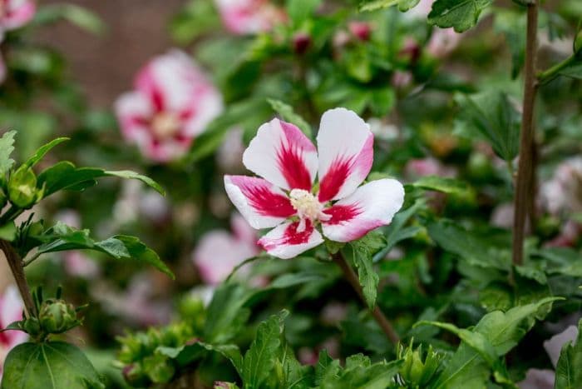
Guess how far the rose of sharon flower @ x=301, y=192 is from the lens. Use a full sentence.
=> The distance between the lens and the rose of sharon flower @ x=301, y=192 is 55.3 cm.
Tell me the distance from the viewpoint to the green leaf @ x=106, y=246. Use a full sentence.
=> The green leaf @ x=106, y=246 has a depth from the camera of 53.4 cm.
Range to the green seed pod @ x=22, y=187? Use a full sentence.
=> In this image, the depth of the green seed pod @ x=22, y=187 is roughly 52.9 cm.
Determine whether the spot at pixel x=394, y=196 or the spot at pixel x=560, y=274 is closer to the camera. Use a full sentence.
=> Of the spot at pixel x=394, y=196 and the spot at pixel x=560, y=274, the camera is closer to the spot at pixel x=394, y=196.
